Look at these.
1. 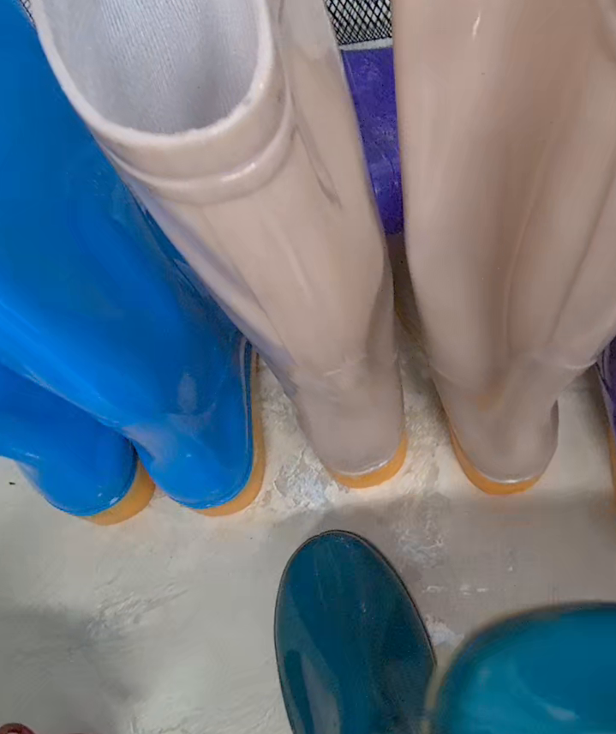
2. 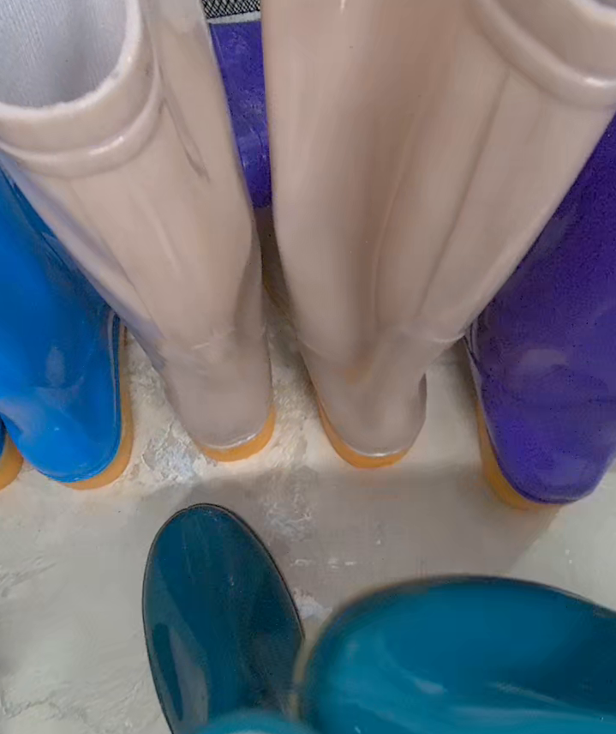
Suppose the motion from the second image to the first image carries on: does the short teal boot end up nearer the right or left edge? right
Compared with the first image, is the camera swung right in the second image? yes
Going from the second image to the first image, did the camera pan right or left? left
